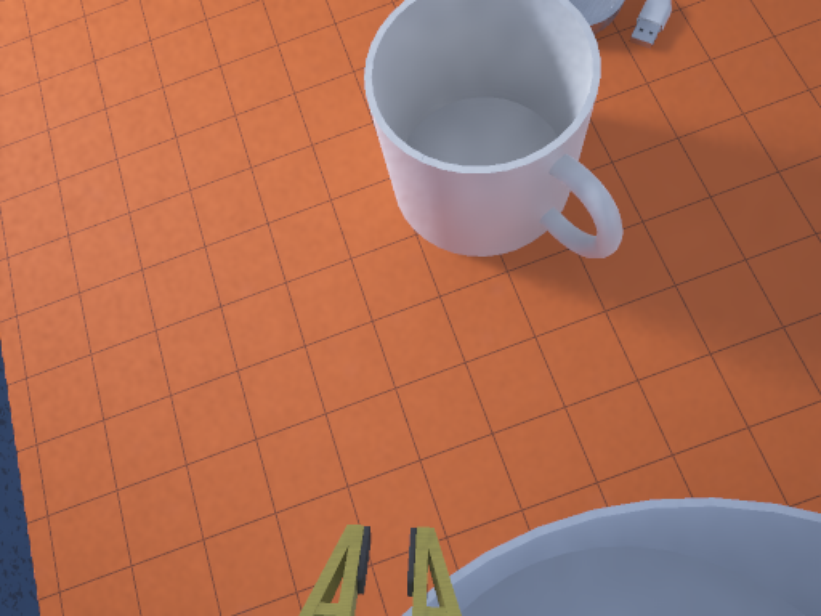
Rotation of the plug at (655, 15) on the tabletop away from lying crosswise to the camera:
63°
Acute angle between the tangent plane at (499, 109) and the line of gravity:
90°
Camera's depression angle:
72°
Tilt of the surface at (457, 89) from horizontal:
90°
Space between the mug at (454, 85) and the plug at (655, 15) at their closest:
0.063m
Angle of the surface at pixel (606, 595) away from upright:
90°
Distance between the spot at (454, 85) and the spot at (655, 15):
0.115m
